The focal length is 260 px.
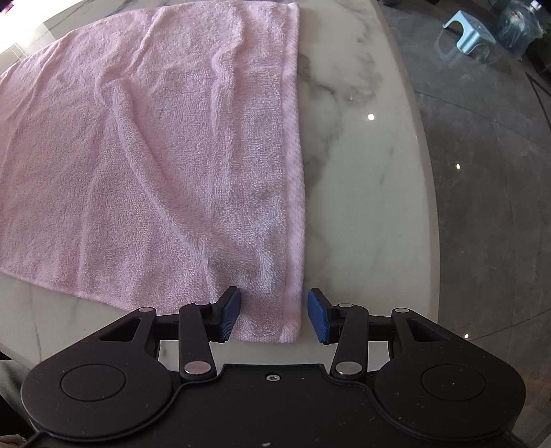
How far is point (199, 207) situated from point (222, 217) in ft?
0.05

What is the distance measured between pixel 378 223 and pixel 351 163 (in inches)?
1.67

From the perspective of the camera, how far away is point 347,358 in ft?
0.20

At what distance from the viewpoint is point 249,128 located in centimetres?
14.0

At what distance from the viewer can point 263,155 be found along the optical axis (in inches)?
5.50

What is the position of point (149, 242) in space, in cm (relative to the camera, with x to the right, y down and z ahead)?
(-7.2, 0.0, 13.5)

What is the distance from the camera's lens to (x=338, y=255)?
0.15 m

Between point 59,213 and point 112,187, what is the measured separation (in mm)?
55

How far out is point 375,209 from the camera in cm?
15.6

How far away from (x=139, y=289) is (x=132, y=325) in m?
0.06

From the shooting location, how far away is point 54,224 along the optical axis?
13.8 centimetres

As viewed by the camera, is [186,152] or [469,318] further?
[469,318]

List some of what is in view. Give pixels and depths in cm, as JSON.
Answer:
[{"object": "towel", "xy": [165, 145], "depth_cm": 13.9}, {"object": "table", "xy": [362, 192], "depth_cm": 15.6}]

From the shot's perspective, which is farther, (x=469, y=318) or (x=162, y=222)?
(x=469, y=318)

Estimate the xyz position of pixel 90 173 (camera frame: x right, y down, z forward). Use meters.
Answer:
(-0.123, -0.045, 0.134)

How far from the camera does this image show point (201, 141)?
0.459ft

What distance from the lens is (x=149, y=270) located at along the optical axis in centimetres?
13.4
